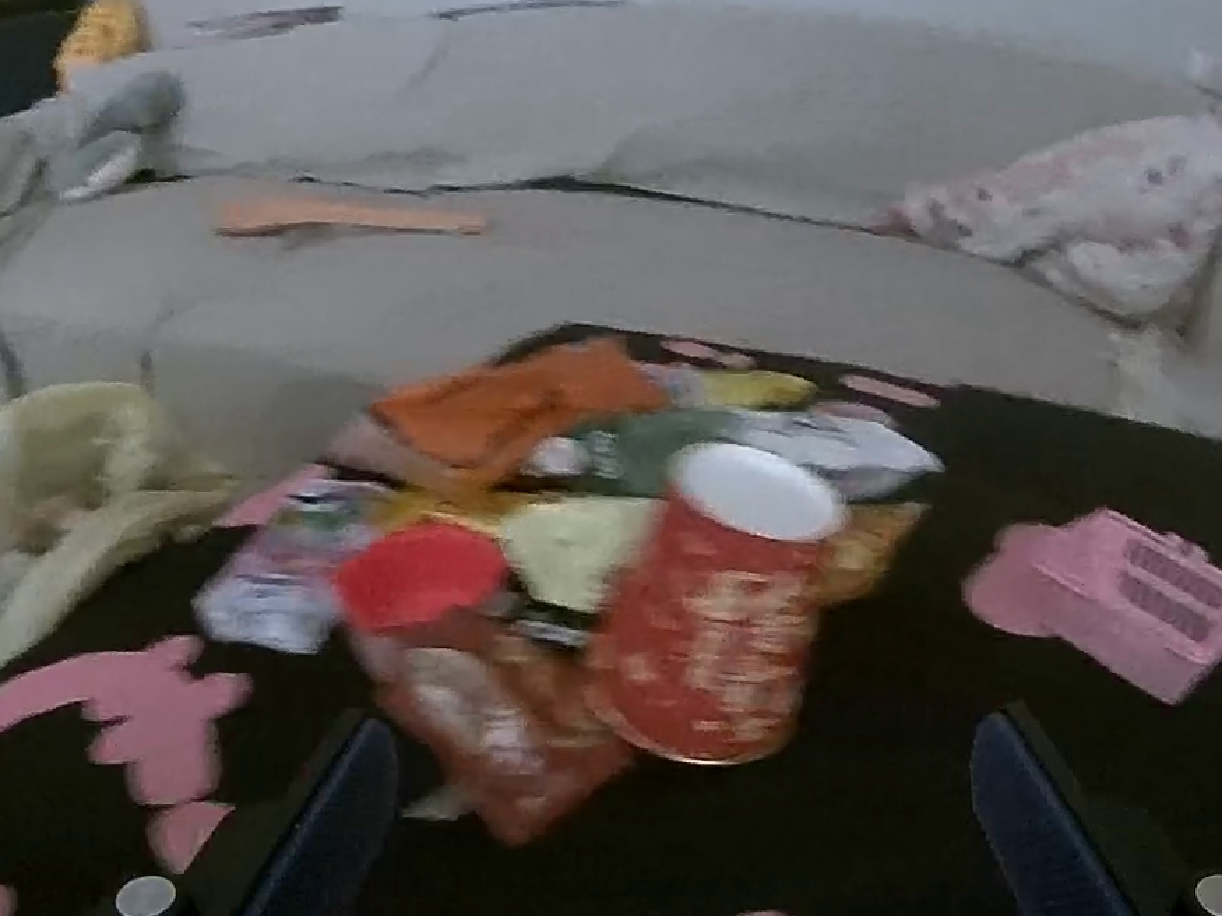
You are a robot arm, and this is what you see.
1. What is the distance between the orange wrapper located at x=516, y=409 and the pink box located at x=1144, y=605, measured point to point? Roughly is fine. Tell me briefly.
Best guess: 11 inches.
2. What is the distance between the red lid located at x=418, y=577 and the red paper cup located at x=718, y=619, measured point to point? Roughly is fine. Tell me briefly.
Best guess: 5 inches.
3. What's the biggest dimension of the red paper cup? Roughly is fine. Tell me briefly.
I'd put the red paper cup at 4 inches.
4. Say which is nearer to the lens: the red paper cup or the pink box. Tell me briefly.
The red paper cup is nearer the lens.
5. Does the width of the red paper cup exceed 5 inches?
no
